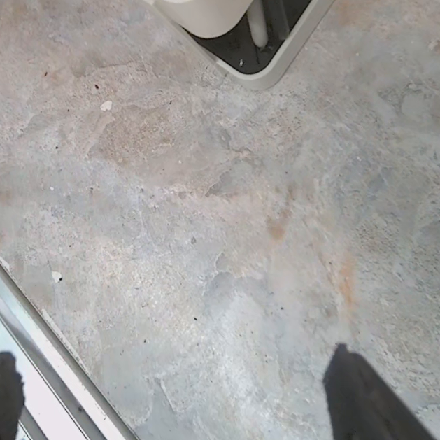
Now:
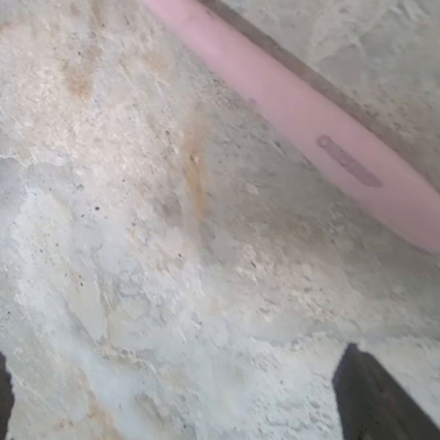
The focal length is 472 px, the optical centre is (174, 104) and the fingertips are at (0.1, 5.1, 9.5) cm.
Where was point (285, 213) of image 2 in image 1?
[405, 319]
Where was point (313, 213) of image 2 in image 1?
[423, 319]
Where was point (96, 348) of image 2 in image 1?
[273, 412]
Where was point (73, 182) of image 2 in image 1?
[267, 290]
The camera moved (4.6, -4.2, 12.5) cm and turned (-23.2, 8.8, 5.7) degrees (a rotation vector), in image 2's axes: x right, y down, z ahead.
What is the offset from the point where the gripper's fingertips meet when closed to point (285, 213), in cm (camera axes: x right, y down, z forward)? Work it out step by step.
Same point in image 1: (405, 319)
Lens distortion: small, but non-square pixels can throw off triangulation
Depth ≈ 13.6 cm
Right of the camera ≈ 3.2 cm
Down from the camera ≈ 2.9 cm
From the fingertips = (right, down, depth) - fingertips = (3.2, 2.9, 13.6) - (0.1, 5.1, 9.5) = (3.1, -2.2, 4.1) cm
Would closing now pinch that exact spot? no
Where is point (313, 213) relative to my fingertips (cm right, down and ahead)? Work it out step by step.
Same point in image 1: (423, 319)
Lens distortion: small, but non-square pixels can throw off triangulation
Depth ≈ 13.3 cm
Right of the camera ≈ 3.9 cm
Down from the camera ≈ 2.9 cm
From the fingertips = (right, down, depth) - fingertips = (3.9, 2.9, 13.3) - (0.1, 5.1, 9.5) = (3.8, -2.2, 3.8) cm
Would closing now pinch that exact spot? no
